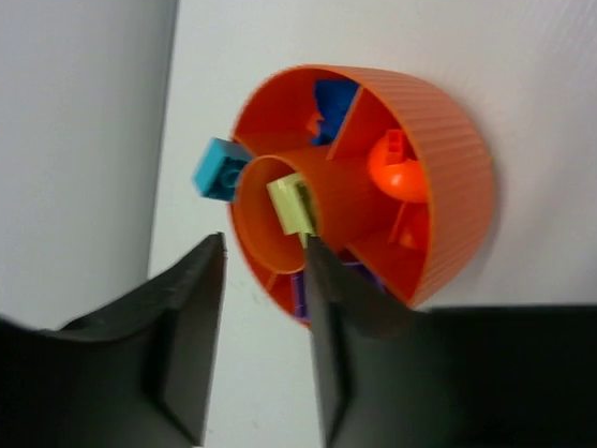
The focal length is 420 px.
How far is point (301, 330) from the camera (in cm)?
39.2
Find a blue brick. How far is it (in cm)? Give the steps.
Pixel: (224, 161)
Endpoints: (209, 197), (233, 142)
Size in pixels = sqrt((233 - 209)^2 + (197 - 142)^2) = 60 px
Physical size: about 3.6 cm
Depth = focal length * physical size / size in pixels = 420 * 3.6 / 60 = 25.2 cm
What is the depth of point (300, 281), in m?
0.235
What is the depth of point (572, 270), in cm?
22.2
